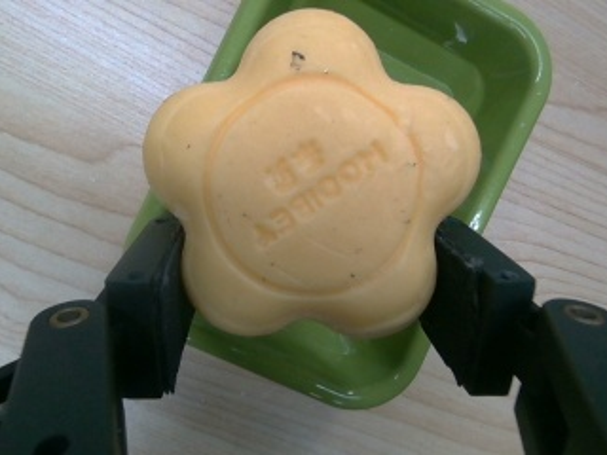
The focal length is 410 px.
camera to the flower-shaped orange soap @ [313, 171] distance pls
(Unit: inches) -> 2.8 inches
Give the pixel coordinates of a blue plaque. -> There isn't a blue plaque in this view.
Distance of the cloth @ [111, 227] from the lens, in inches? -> The camera can't see the cloth from here.
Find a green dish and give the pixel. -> [511, 86]
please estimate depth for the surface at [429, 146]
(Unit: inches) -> 2.9 inches
